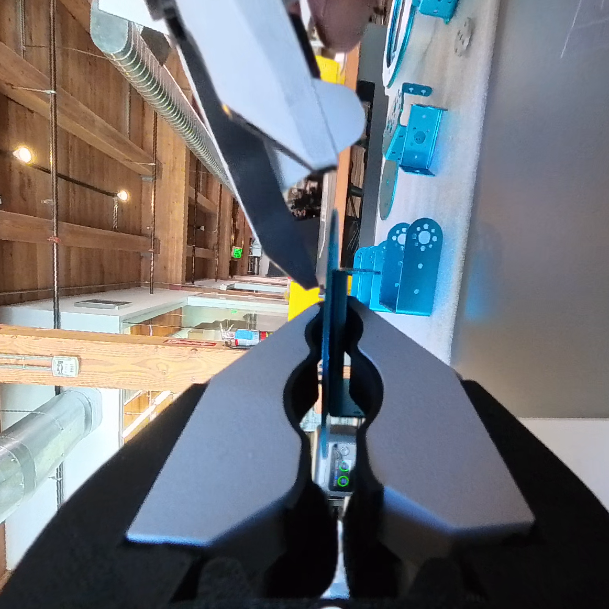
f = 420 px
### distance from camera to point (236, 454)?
77 mm

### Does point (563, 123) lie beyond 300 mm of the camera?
No

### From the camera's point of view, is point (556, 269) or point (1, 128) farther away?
Point (1, 128)

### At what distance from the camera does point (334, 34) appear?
162 mm

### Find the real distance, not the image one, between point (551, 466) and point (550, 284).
110 mm

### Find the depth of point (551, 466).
70 mm

